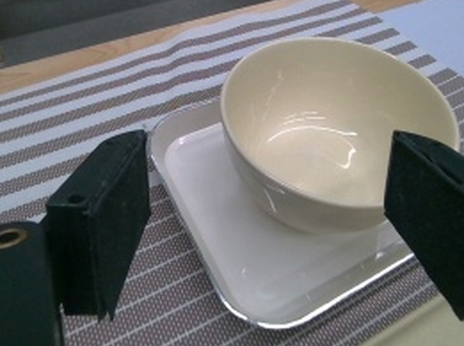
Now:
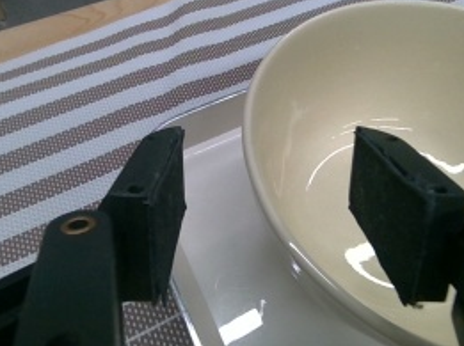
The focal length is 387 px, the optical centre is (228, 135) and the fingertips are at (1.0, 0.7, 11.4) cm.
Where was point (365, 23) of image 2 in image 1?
[295, 50]
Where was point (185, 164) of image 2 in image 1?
[174, 152]
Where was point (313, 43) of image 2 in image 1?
[263, 62]
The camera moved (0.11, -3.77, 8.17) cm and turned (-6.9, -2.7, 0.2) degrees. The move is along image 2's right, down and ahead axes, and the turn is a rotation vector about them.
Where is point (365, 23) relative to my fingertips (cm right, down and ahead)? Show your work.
Match in image 1: (295, 50)
Lens distortion: small
With the camera's turn undone = (295, 50) rotated by (6.9, 2.7, -0.2) degrees = (316, -2)
Parallax in x = 316 - 365 = -49 px
Pixels from centre = 316 - 228 = 88 px
Depth = (focal length * move right - pixels from centre * move ahead) / parallax = (387 * 0.11 - 88 * 8.17) / (-49) = (42.57 - 718.96) / (-49) = -676.39 / (-49) = 13.8 cm
Right of the camera = (x - centre x) * depth / focal length = (365 - 228) * 13.8 / 387 = 4.9 cm
Down from the camera = (y - centre y) * depth / focal length = (23 - 135) * 13.8 / 387 = -4.0 cm
From the fingertips = (right, down, depth) - fingertips = (4.9, -4.0, 13.8) - (1.0, 0.7, 11.4) = (3.9, -4.7, 2.4) cm
Between the fingers? no
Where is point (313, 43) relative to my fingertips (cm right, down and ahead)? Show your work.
Match in image 1: (263, 62)
Lens distortion: small
With the camera's turn undone = (263, 62) rotated by (6.9, 2.7, -0.2) degrees = (283, 12)
Parallax in y = 12 - 43 = -31 px
Pixels from centre = 12 - 135 = -123 px
Depth = (focal length * move down - pixels from centre * move ahead) / parallax = (387 * (-3.77) - (-123) * 8.17) / (-31) = (-1458.99 - (-1004.91)) / (-31) = -454.08 / (-31) = 14.6 cm
Right of the camera = (x - centre x) * depth / focal length = (313 - 228) * 14.6 / 387 = 3.2 cm
Down from the camera = (y - centre y) * depth / focal length = (43 - 135) * 14.6 / 387 = -3.5 cm
From the fingertips = (right, down, depth) - fingertips = (3.2, -3.5, 14.6) - (1.0, 0.7, 11.4) = (2.2, -4.2, 3.2) cm
Between the fingers? no
